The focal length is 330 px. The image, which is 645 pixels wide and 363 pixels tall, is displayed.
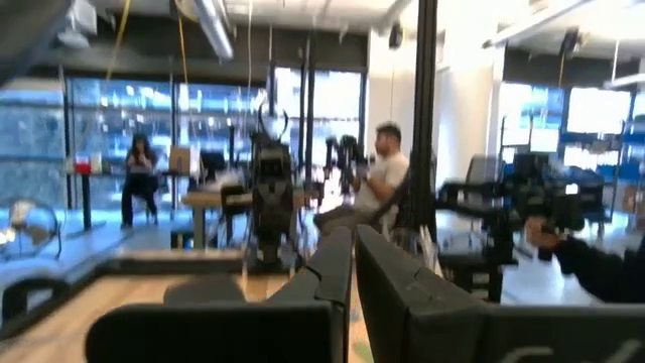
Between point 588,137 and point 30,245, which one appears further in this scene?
point 588,137

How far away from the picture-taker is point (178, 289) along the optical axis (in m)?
0.525

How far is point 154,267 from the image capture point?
2.409ft

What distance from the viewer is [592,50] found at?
164.81 inches

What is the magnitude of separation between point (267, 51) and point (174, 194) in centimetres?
216.6

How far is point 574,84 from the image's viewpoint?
166.43 inches

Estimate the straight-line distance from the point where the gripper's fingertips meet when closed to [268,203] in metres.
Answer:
0.470

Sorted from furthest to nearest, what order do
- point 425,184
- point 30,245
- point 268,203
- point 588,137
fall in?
point 588,137, point 30,245, point 425,184, point 268,203

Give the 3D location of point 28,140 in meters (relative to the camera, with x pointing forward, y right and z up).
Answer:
(3.983, -3.651, 0.542)

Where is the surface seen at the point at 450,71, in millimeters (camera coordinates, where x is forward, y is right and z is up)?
(4157, 1616, 1452)

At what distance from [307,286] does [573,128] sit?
16.942ft

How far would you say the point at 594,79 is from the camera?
13.844 feet

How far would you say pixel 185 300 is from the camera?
0.514 meters

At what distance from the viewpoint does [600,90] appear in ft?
13.468

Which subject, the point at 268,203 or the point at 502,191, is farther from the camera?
the point at 502,191

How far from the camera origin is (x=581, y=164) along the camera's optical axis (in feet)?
12.798

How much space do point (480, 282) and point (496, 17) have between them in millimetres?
4243

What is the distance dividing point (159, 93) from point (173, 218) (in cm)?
159.3

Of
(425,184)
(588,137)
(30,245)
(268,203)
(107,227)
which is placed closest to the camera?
(268,203)

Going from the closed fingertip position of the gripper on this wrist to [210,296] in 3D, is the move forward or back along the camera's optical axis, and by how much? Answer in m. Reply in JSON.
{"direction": "forward", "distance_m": 0.427}

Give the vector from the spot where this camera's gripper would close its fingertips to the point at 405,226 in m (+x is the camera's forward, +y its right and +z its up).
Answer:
(0.701, 0.191, -0.084)

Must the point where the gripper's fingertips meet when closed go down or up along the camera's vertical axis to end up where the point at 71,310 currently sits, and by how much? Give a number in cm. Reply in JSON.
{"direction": "down", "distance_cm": 19.8}

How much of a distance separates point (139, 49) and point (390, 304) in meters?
4.912

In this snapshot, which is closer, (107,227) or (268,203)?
(268,203)

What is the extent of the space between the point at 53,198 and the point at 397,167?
427.4cm

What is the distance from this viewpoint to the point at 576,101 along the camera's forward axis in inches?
162.16

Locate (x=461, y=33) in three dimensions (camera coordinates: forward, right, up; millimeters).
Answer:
(4099, 1725, 1907)
